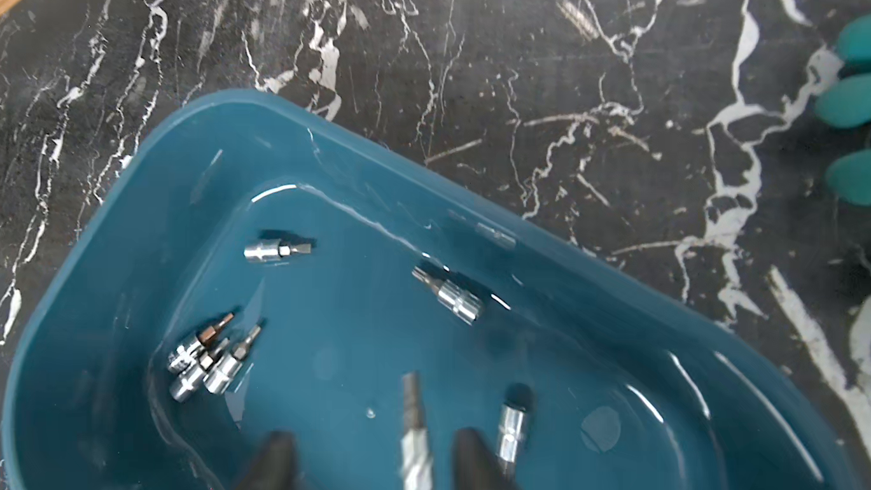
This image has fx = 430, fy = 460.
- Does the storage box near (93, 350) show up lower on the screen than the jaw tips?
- no
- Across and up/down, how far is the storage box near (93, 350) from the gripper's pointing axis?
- 12.6 cm left / 5.0 cm down
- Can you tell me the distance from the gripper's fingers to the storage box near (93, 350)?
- 15.8 cm
